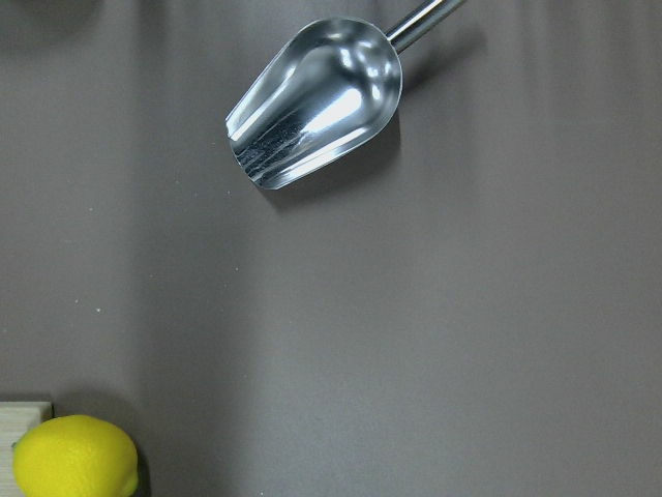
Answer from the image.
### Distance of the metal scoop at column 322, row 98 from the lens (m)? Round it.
The distance between the lens and the metal scoop at column 322, row 98 is 0.36 meters.

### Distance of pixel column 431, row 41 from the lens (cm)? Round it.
From where the picture was taken, pixel column 431, row 41 is about 39 centimeters away.

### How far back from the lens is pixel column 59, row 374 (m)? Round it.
Measured from the camera, pixel column 59, row 374 is 0.39 meters away.

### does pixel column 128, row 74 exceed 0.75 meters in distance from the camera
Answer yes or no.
No

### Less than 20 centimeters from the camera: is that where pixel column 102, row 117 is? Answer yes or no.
No

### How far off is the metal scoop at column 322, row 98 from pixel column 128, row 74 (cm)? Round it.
A string stretched from pixel column 128, row 74 to the metal scoop at column 322, row 98 would measure 17 centimeters.

